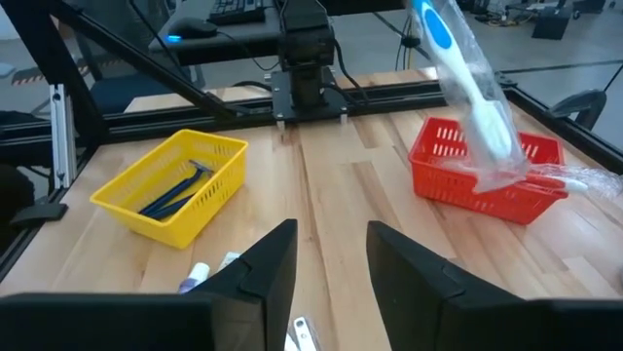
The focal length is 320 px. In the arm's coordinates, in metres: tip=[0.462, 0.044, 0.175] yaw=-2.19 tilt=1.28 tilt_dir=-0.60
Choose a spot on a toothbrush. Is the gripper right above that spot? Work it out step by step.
Toothbrush: pixel (485, 127)
Where the gripper would land: below the picture
Error right in the picture ≈ 0.083 m
Error up in the picture ≈ 0.073 m
Picture right, in the arm's axes = (cos(yaw), sin(yaw)) = (cos(-2.19), sin(-2.19)) = (-0.580, -0.814)
Picture up, in the arm's axes = (-sin(yaw), cos(yaw)) = (0.814, -0.580)
Move = error right * picture right + error up * picture up = 0.083 * (-0.580, -0.814) + 0.073 * (0.814, -0.580) = (0.011, -0.110) m
Goal = tip + move = (0.462, 0.044) + (0.011, -0.110) = (0.473, -0.066) m
Length of the move = sqrt(0.011^2 + (-0.110)^2) = 0.111 m
Lined up (within 0.02 m)? 0.111 >= 0.02, so no
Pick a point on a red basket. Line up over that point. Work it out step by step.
Red basket: pixel (516, 203)
Where the gripper would land: below the picture
Error right in the picture ≈ 0.196 m
Error up in the picture ≈ 0.168 m
Picture right, in the arm's axes = (cos(yaw), sin(yaw)) = (cos(-2.19), sin(-2.19)) = (-0.580, -0.814)
Picture up, in the arm's axes = (-sin(yaw), cos(yaw)) = (0.814, -0.580)
Move = error right * picture right + error up * picture up = 0.196 * (-0.580, -0.814) + 0.168 * (0.814, -0.580) = (0.023, -0.257) m
Goal = tip + move = (0.462, 0.044) + (0.023, -0.257) = (0.485, -0.213) m
Length of the move = sqrt(0.023^2 + (-0.257)^2) = 0.258 m
Lined up before moving (within 0.02 m)? 0.258 >= 0.02, so no
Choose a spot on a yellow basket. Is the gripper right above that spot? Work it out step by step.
Yellow basket: pixel (163, 169)
Where the gripper would land: below the picture
Error right in the picture ≈ -0.211 m
Error up in the picture ≈ 0.255 m
Picture right, in the arm's axes = (cos(yaw), sin(yaw)) = (cos(-2.19), sin(-2.19)) = (-0.580, -0.814)
Picture up, in the arm's axes = (-sin(yaw), cos(yaw)) = (0.814, -0.580)
Move = error right * picture right + error up * picture up = -0.211 * (-0.580, -0.814) + 0.255 * (0.814, -0.580) = (0.330, 0.024) m
Goal = tip + move = (0.462, 0.044) + (0.330, 0.024) = (0.792, 0.068) m
Length of the move = sqrt(0.330^2 + 0.024^2) = 0.331 m
Lined up (within 0.02 m)? 0.331 >= 0.02, so no
